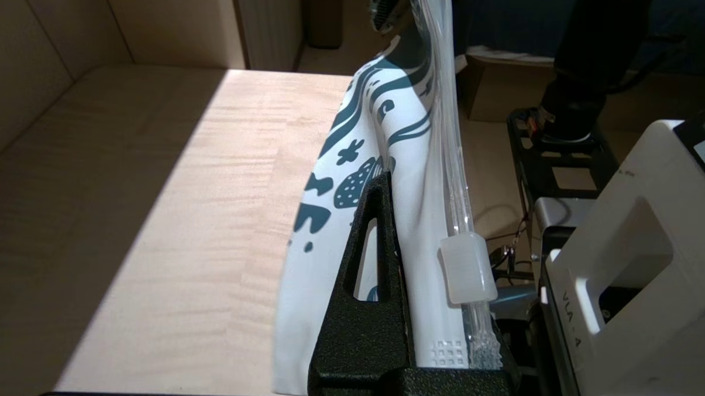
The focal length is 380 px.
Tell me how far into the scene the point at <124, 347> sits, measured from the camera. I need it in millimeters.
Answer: 217 millimeters
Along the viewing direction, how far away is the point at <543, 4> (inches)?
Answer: 44.3 inches
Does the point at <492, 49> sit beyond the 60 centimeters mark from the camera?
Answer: yes
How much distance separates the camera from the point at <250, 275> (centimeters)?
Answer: 25.1 centimeters
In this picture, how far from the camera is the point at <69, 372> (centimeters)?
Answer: 20.7 centimeters
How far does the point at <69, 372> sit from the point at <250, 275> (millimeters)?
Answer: 106 millimeters
